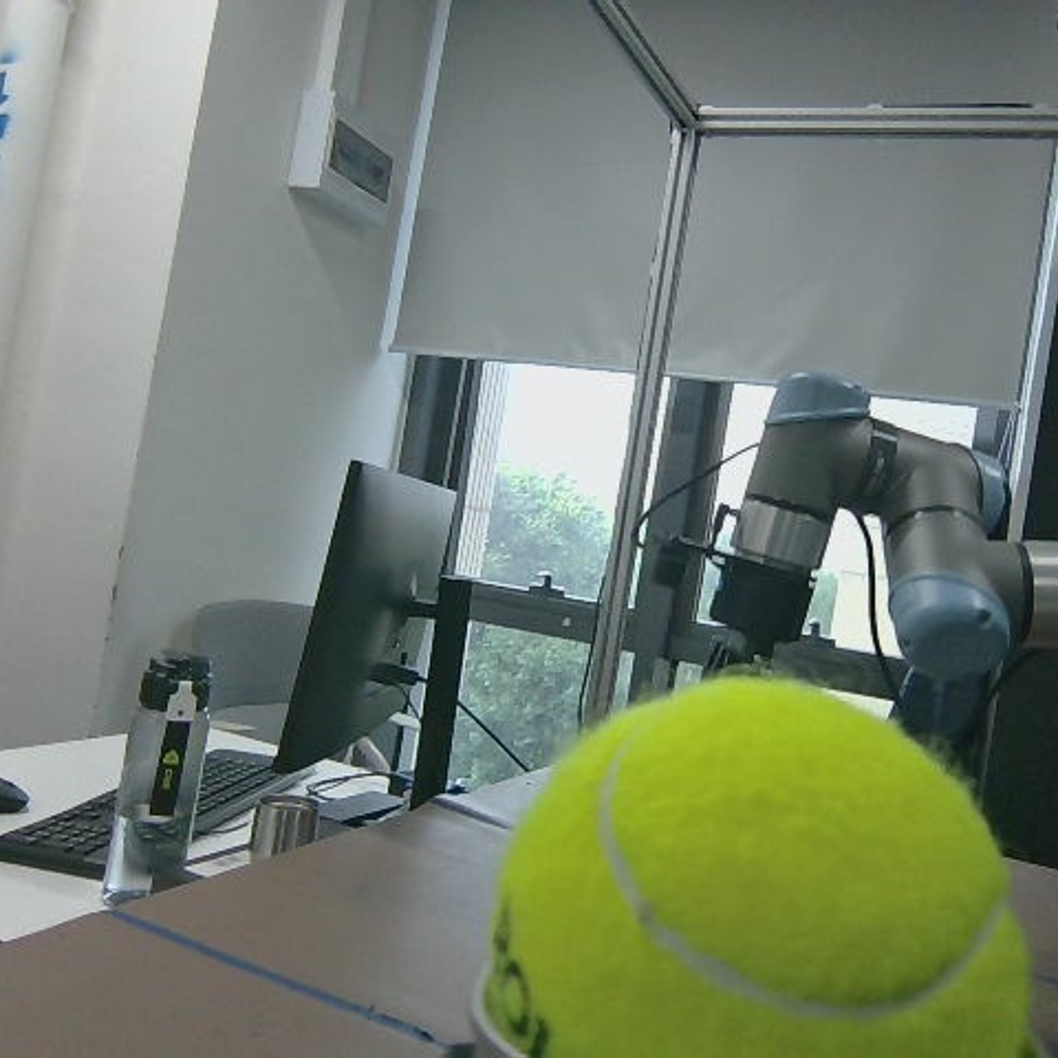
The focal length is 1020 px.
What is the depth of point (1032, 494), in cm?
221.6
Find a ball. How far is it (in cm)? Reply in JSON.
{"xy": [748, 871], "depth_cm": 14.6}
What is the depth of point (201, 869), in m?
0.906
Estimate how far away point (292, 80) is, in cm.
245.7
